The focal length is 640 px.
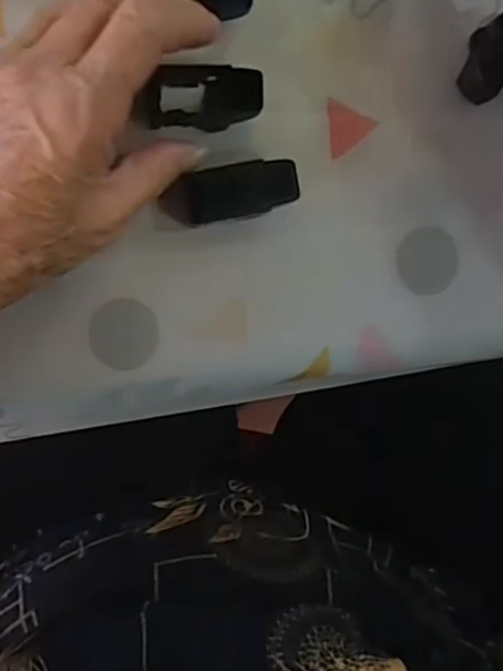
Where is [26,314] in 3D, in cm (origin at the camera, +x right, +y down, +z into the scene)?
(-9.9, -0.9, 27.5)

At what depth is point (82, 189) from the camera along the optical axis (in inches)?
9.19

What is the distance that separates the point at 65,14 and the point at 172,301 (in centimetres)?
12.0

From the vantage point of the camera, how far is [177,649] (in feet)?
0.869

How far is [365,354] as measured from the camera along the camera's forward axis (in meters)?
0.315

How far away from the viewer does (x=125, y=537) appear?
344 mm

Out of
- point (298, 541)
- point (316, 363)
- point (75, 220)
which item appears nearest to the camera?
point (75, 220)

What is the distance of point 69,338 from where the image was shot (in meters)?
0.282

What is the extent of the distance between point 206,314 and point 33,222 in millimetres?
92

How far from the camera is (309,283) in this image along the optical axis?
11.81 inches

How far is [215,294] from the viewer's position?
29.2 cm

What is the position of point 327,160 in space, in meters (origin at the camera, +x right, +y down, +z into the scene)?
(0.035, -0.081, 0.303)

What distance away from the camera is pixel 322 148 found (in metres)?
0.303

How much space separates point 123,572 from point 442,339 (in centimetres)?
19.5

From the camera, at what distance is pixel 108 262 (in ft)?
0.923

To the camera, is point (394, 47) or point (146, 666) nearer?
point (146, 666)

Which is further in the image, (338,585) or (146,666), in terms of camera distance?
(338,585)

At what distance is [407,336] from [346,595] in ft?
0.430

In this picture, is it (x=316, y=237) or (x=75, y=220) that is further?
(x=316, y=237)

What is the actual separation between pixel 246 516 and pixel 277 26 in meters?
0.251

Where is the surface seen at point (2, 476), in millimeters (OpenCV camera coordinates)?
(-163, 92, 408)

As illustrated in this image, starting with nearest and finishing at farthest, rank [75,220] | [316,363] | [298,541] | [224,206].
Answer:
[75,220], [224,206], [316,363], [298,541]

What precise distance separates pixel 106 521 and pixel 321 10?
287mm
